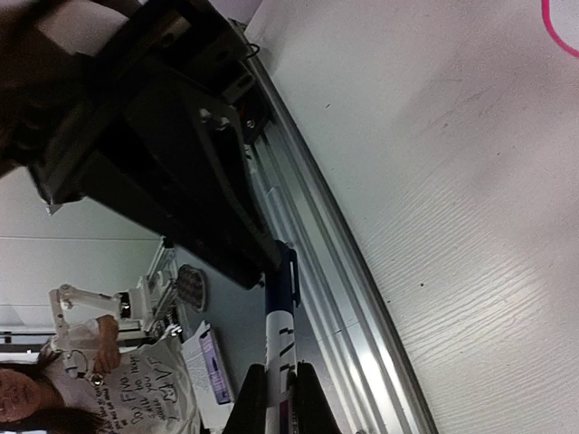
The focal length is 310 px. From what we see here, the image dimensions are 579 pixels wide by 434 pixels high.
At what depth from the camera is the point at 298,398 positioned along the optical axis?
0.073 metres

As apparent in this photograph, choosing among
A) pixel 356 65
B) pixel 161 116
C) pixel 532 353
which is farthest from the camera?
pixel 356 65

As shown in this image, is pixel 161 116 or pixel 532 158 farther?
pixel 532 158

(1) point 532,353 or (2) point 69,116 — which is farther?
(1) point 532,353

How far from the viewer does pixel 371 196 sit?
30.8 cm

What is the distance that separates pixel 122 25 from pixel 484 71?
0.859ft

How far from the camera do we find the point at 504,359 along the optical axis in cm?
18.6

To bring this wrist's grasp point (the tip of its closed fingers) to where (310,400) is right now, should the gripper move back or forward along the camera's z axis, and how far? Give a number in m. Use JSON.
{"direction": "back", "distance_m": 0.024}

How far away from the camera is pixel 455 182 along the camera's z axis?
0.766 feet

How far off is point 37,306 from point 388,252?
2890mm

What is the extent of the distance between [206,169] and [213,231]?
1.13 inches

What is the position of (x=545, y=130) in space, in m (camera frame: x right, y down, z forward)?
(0.195, -0.064, 0.168)

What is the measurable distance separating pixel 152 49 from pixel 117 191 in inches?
2.01

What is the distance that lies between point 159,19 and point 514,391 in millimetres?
316

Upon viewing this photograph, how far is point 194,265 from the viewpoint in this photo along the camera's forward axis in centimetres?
66.4

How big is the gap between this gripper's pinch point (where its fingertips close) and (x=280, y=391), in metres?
0.011

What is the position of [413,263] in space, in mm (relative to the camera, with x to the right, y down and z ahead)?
(119, 42, 265)

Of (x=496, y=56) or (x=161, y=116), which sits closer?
(x=161, y=116)

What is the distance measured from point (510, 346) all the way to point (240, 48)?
0.269 meters

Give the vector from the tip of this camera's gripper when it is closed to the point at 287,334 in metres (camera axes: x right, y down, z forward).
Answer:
(-0.001, -0.011, 0.008)

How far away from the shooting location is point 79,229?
4.930 ft

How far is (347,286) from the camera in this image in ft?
1.040

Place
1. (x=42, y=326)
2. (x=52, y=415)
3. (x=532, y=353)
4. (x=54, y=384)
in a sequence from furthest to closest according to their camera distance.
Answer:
1. (x=42, y=326)
2. (x=54, y=384)
3. (x=52, y=415)
4. (x=532, y=353)

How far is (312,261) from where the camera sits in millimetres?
361

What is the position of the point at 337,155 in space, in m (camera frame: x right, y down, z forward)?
(0.062, -0.070, 0.347)

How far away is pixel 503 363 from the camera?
0.186m

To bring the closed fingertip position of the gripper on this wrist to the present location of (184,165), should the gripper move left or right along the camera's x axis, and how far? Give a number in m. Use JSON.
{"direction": "left", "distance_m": 0.034}
